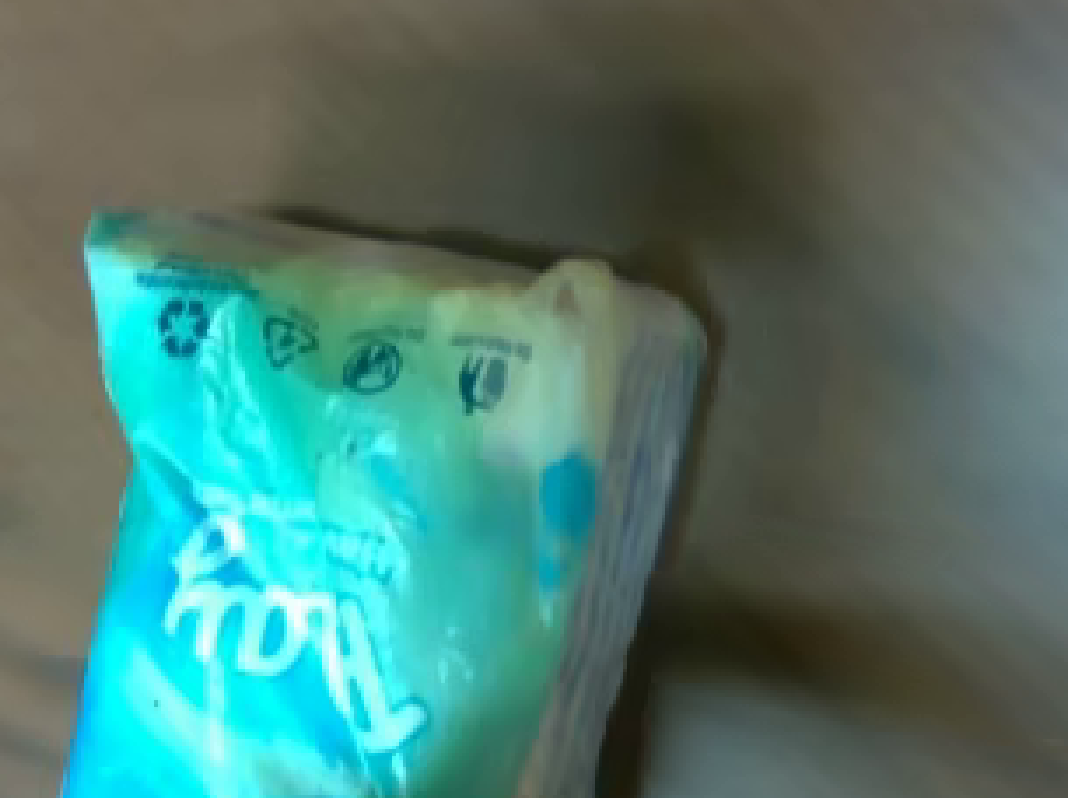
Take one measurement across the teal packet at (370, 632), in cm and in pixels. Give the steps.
Physical span ≈ 4.8 cm
Endpoints: (103, 615), (624, 649)
Span in pixels = √((624 - 103)² + (649 - 615)²) = 522 px
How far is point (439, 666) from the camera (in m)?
0.09
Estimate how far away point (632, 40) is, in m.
0.11
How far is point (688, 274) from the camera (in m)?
0.11
